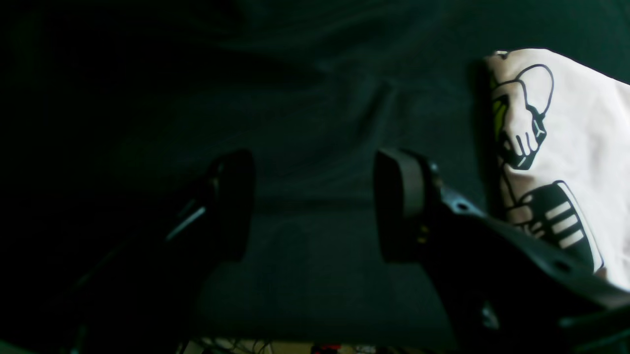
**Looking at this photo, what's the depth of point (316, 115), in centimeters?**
19.9 cm

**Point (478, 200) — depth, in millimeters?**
201 mm

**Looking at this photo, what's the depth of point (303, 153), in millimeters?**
190 mm

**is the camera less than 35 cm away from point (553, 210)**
yes

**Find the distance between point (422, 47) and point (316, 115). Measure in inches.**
4.6 in

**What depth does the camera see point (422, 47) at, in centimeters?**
23.0 cm

